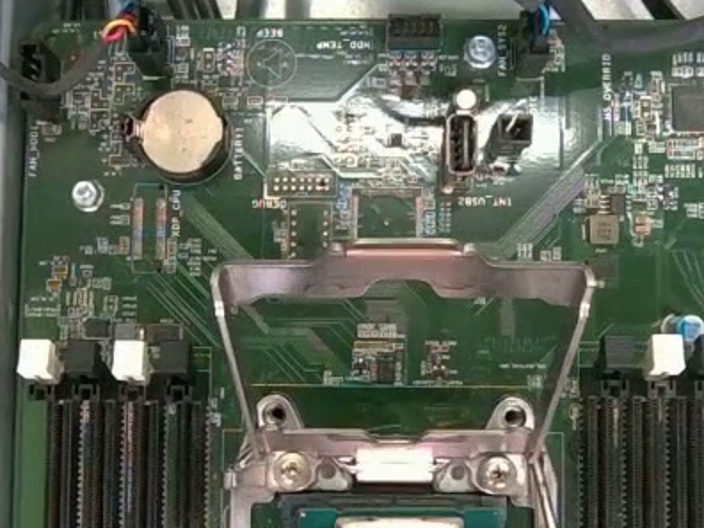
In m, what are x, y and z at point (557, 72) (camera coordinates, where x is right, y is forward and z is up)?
(0.050, 0.175, 0.046)

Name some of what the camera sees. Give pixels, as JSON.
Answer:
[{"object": "cover", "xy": [507, 274]}]

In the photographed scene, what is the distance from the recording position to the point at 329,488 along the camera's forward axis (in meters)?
0.156

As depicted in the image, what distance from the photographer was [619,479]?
0.515ft

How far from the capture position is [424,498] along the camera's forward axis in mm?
156

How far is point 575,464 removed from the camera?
0.159 meters

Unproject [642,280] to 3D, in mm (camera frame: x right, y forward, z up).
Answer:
(69, 166, -4)

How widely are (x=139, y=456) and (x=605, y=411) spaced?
10.8 centimetres

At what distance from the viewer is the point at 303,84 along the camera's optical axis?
176mm

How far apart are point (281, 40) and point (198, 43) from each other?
0.020 meters

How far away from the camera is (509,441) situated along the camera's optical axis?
0.159 m

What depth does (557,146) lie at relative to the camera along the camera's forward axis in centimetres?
17.2

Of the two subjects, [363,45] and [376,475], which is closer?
[376,475]

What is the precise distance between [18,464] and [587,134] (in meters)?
0.156

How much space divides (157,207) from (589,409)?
0.113 metres

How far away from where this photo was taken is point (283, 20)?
0.178 meters

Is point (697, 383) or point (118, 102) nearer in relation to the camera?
point (697, 383)
